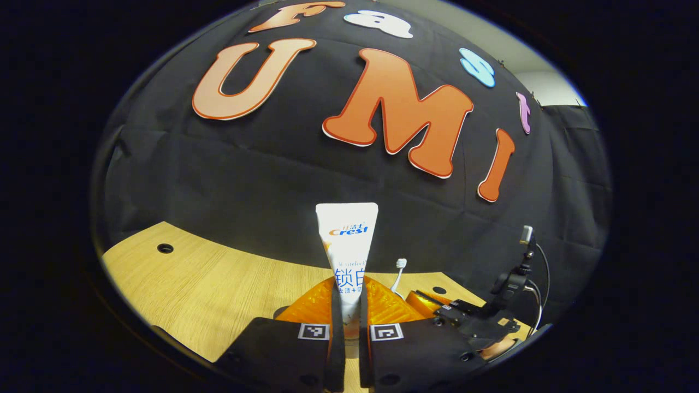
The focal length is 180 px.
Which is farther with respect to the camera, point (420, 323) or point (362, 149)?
point (362, 149)

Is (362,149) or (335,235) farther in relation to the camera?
(362,149)

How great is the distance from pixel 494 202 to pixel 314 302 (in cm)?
75.5

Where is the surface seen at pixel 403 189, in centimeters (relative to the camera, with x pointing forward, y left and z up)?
(42.9, -14.1, 2.9)

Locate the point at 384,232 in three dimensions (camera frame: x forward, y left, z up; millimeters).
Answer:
(466, -98, -104)

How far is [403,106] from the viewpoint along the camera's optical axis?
348mm

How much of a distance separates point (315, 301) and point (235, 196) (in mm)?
378

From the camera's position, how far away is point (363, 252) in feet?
0.341

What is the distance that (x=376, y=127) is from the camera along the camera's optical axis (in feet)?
1.184

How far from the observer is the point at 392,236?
476 millimetres

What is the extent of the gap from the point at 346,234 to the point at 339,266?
24mm

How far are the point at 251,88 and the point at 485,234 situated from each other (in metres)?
0.991

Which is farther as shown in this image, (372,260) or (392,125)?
(372,260)

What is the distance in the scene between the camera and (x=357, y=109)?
0.338m

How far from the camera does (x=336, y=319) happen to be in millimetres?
73

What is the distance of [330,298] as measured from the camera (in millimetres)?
96

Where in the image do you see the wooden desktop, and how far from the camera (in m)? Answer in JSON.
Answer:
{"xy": [218, 284], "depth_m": 0.267}

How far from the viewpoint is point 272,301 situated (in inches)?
11.60

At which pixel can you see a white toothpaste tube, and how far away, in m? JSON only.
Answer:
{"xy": [348, 240], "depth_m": 0.104}
